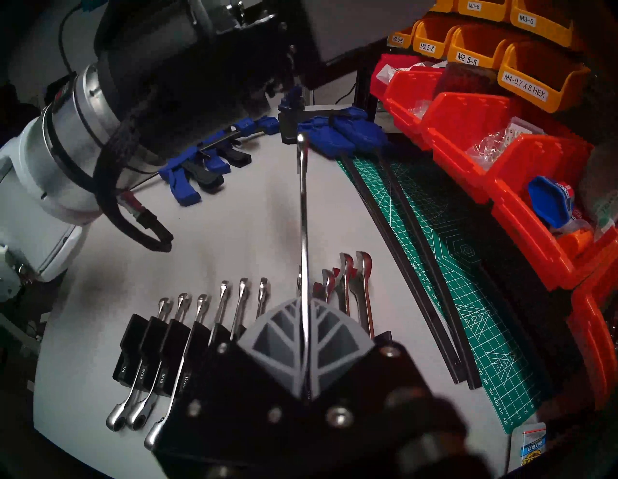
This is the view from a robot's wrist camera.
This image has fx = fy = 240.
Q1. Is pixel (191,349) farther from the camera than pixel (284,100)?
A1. No.

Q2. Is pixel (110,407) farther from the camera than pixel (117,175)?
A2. Yes.

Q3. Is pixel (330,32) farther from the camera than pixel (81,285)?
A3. No.

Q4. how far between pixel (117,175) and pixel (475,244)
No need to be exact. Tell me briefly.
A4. Roughly 35 centimeters.

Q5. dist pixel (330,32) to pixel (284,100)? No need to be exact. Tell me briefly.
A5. Approximately 58 centimeters.

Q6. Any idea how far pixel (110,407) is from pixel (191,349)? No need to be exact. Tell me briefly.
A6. 10 centimeters

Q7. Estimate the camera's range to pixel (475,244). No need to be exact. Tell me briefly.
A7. It's roughly 27 centimeters from the lens.

